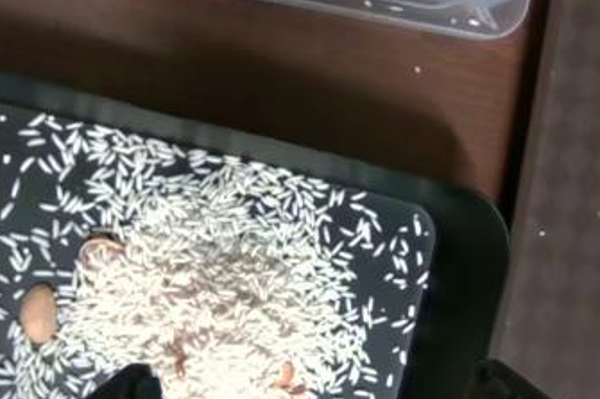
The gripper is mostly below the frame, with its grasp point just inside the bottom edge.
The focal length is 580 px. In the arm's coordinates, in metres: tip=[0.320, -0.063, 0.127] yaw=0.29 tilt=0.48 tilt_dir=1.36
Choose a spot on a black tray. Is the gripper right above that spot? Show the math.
Black tray: pixel (459, 301)
Spot straight below the gripper: (221, 263)
Gap right in the picture ≈ 0.095 m
Gap up in the picture ≈ -0.016 m
Picture right, in the arm's axes = (cos(yaw), sin(yaw)) = (cos(0.29), sin(0.29)) = (0.958, 0.286)
Picture up, in the arm's axes = (-sin(yaw), cos(yaw)) = (-0.286, 0.958)
Move = gap right × picture right + gap up × picture up = 0.095 × (0.958, 0.286) + (-0.016) × (-0.286, 0.958) = (0.096, 0.012) m
Goal = tip + move = (0.320, -0.063) + (0.096, 0.012) = (0.416, -0.051) m
Distance to move = √(0.096² + 0.012²) = 0.097 m
Lined up (within 0.02 m)? 0.097 ≥ 0.02, so no
